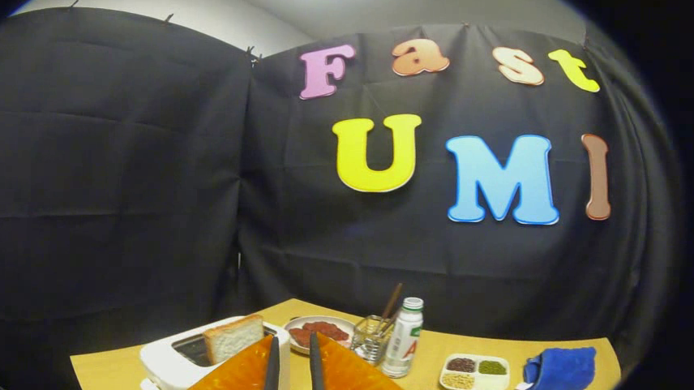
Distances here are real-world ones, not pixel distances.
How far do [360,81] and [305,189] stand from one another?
23.13 inches

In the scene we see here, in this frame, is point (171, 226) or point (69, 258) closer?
point (69, 258)

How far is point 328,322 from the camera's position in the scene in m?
0.69

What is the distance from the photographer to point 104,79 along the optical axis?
56.8 cm

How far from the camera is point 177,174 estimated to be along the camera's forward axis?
87.2 centimetres

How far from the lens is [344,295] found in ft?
2.91

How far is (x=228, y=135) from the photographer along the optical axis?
110.5cm

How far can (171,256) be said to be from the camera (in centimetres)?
81.7

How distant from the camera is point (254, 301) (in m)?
1.03

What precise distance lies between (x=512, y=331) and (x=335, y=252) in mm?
720

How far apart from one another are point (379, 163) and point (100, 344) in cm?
127.5

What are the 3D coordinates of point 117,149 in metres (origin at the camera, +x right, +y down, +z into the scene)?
(-0.764, -0.222, 0.655)

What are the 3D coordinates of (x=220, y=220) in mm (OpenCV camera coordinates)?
(-538, 114, 1046)

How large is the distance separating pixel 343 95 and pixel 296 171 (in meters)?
0.43

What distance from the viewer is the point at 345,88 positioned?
1073 mm

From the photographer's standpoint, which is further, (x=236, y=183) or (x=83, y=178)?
(x=236, y=183)

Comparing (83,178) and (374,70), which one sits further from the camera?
(374,70)
